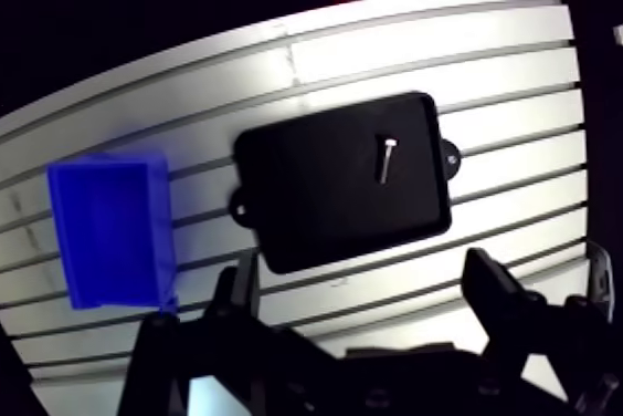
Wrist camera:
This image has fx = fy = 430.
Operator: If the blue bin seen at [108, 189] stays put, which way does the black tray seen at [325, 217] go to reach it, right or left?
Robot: Left
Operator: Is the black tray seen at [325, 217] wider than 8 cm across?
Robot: Yes
